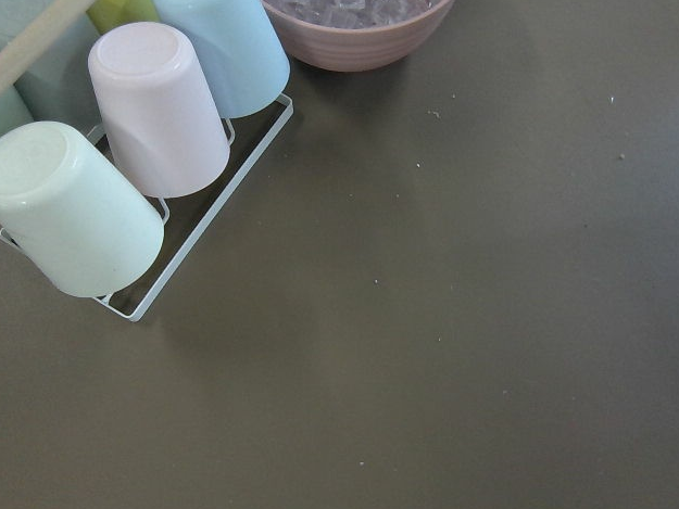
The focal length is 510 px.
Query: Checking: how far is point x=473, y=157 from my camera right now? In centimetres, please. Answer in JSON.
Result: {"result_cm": 44.3}
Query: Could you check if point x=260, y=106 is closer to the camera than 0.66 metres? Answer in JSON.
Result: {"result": true}
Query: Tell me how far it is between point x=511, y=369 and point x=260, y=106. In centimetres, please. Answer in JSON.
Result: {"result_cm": 26.5}
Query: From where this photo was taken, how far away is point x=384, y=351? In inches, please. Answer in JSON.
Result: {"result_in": 15.1}
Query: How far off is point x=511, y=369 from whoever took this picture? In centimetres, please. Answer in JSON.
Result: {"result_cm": 38.0}
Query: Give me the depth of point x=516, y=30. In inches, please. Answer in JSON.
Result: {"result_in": 19.4}
